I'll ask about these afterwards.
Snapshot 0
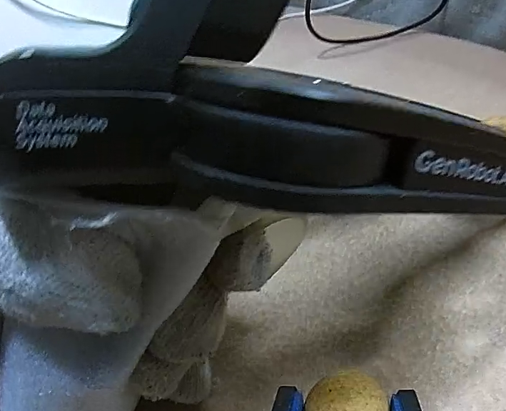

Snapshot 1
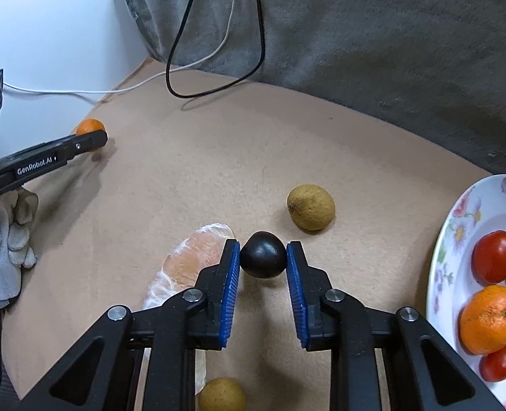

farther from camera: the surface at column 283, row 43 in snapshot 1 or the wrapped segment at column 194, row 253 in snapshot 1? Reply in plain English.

Checking the surface at column 283, row 43 in snapshot 1 against the wrapped segment at column 194, row 253 in snapshot 1, the farther from the camera turns out to be the surface at column 283, row 43 in snapshot 1.

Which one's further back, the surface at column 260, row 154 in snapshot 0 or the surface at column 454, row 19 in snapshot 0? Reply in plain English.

Measured from the camera, the farther of the surface at column 260, row 154 in snapshot 0 and the surface at column 454, row 19 in snapshot 0 is the surface at column 454, row 19 in snapshot 0.

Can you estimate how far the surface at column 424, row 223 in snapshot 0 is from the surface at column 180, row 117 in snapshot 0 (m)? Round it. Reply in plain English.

From the surface at column 180, row 117 in snapshot 0 to the surface at column 424, row 223 in snapshot 0 it is 0.13 m.

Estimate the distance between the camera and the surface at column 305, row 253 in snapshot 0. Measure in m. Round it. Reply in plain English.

From the lens, the surface at column 305, row 253 in snapshot 0 is about 0.18 m away.

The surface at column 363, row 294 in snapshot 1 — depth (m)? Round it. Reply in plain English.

The camera sees the surface at column 363, row 294 in snapshot 1 at a depth of 0.13 m.

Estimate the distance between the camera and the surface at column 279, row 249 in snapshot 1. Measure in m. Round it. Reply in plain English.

Relative to the camera, the surface at column 279, row 249 in snapshot 1 sits at a depth of 0.12 m.

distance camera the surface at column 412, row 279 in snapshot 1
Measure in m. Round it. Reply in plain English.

The surface at column 412, row 279 in snapshot 1 is at a depth of 0.12 m.

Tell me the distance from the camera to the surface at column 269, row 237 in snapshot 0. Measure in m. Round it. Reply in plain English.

Measured from the camera, the surface at column 269, row 237 in snapshot 0 is 0.12 m away.

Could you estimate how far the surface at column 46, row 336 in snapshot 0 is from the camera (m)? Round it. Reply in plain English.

The surface at column 46, row 336 in snapshot 0 is at a depth of 0.11 m.

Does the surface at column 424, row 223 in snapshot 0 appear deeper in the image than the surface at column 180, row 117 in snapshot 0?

Yes.

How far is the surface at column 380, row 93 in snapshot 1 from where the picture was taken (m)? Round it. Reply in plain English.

From where the picture was taken, the surface at column 380, row 93 in snapshot 1 is about 0.17 m away.

